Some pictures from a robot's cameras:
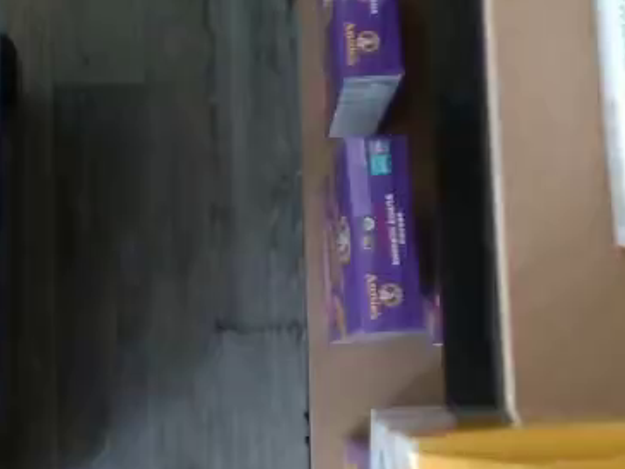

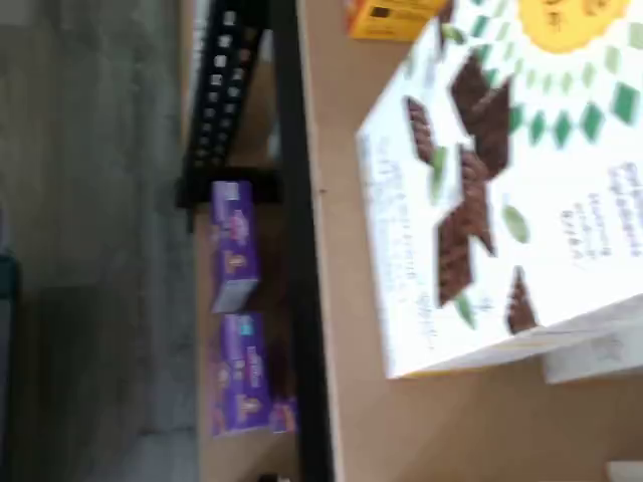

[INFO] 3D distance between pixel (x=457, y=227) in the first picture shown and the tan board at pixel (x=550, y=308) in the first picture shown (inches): 2.1
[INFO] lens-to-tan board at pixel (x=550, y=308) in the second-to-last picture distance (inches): 10.3
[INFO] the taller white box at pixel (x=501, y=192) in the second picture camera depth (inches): 8.3
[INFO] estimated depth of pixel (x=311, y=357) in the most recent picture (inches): 13.4
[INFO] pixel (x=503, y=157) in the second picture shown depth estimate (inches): 8.2
